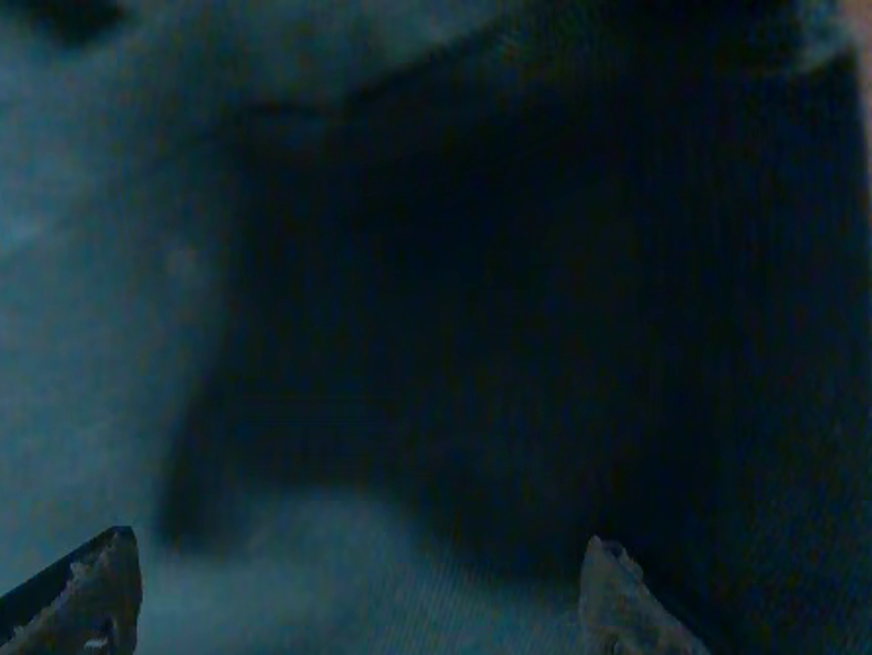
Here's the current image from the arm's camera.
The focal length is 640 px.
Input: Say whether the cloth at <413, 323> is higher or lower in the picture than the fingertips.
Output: higher
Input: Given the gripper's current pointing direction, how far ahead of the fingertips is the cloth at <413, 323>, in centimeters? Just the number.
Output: 2.1
